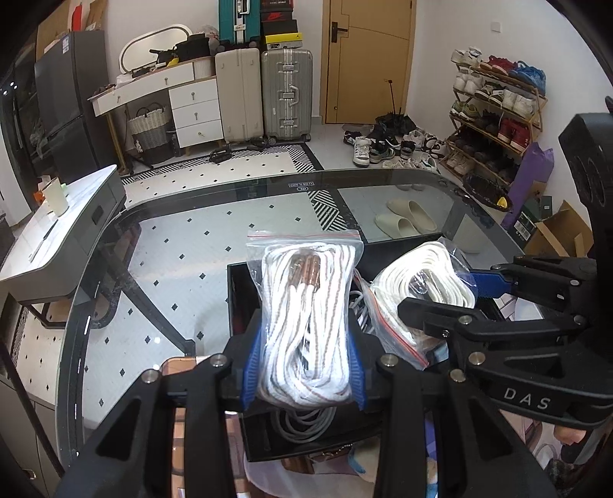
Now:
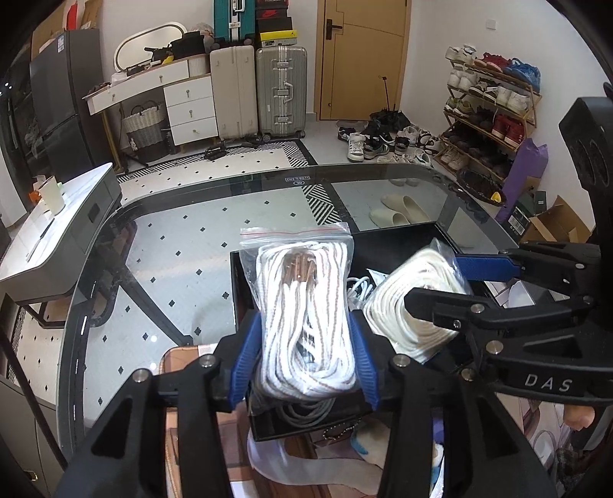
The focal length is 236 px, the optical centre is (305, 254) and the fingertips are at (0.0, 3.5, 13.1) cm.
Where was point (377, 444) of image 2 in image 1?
[374, 462]
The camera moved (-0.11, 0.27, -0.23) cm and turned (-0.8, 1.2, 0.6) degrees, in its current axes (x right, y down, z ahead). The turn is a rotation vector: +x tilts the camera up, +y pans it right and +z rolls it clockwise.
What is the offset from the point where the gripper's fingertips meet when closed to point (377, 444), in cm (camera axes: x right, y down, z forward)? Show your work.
In image 1: (374, 462)
Lens distortion: noticeable, but triangulation still works here
With the camera's turn undone = (374, 462) rotated by (0.8, -1.2, -0.6) degrees = (370, 454)
Disparity in y = 454 - 444 = 10 px
Pixels from centre = 454 - 254 = 200 px
Depth = (focal length * move down - pixels from centre * move ahead) / disparity = (236 * 0.27 - 200 * (-0.23)) / 10 = (63.72 - (-46)) / 10 = 109.72 / 10 = 11.0 cm
Right of the camera: about 4.7 cm
Down from the camera: about 12.3 cm
Offset = (right, down, depth) - fingertips = (4.7, 12.3, 11.0) - (0.0, 3.5, 13.1) = (4.7, 8.8, -2.1) cm
Would the fingertips close on that exact spot? no
